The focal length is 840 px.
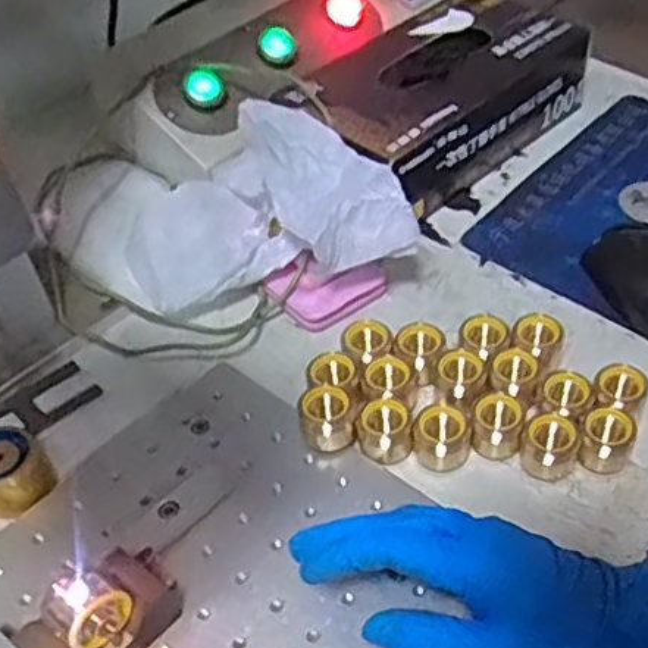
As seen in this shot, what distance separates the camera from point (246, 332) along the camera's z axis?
551 millimetres

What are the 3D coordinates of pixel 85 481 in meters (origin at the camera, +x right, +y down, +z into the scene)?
(-0.127, 0.086, 0.469)

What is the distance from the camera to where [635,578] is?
1.170 ft

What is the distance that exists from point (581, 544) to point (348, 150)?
0.959 ft

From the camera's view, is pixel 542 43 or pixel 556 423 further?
pixel 542 43

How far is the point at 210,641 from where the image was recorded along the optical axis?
39.7 centimetres

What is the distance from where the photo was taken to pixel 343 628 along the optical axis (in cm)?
39.6

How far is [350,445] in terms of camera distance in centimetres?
46.7

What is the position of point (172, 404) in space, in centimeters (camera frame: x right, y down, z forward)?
(-8.7, 4.9, 50.8)

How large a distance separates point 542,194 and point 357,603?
35.3cm

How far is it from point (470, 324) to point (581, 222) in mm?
153

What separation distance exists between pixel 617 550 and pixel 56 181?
0.47 m

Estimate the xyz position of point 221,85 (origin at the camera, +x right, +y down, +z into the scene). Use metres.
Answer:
(-0.070, -0.168, 0.650)

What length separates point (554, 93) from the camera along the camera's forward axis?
65.4 centimetres

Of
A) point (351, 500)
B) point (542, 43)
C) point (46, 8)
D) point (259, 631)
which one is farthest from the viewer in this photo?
point (46, 8)

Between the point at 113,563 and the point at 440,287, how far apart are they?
0.916 feet

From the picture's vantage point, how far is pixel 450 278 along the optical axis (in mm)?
572

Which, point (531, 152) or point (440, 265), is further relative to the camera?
point (531, 152)

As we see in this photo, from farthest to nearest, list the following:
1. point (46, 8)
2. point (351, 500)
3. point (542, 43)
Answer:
point (46, 8)
point (542, 43)
point (351, 500)

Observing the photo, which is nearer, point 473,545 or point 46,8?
point 473,545

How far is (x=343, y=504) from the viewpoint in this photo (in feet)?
1.47

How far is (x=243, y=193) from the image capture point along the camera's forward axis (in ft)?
1.94

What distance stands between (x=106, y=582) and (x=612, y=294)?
0.35 metres
